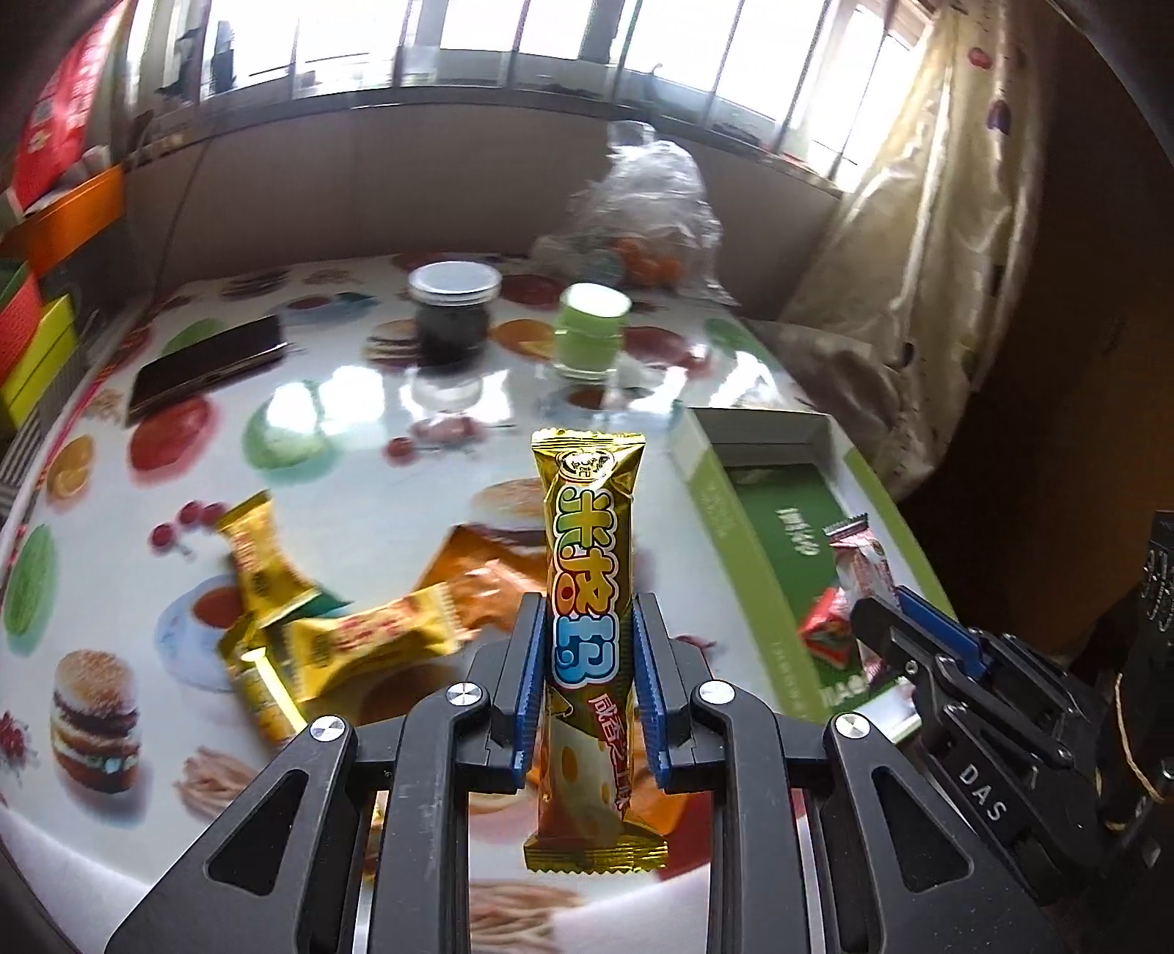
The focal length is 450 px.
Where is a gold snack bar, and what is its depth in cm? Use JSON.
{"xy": [413, 627], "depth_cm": 17.9}
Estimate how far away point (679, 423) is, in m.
0.296
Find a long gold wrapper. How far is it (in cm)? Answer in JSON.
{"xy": [588, 472], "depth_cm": 12.8}
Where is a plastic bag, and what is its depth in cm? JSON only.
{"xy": [646, 227], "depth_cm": 42.7}
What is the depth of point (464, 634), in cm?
19.6
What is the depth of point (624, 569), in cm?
11.6
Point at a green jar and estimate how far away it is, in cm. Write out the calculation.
Location: (588, 326)
Opposite edges: (554, 324), (622, 340)
Span in the image = √((622 − 554)² + (340 − 324)²) = 70 px
Physical span ≈ 5.3 cm
Distance from the camera = focal length × physical span / span in the image = 450 × 5.3 / 70 = 34.1 cm
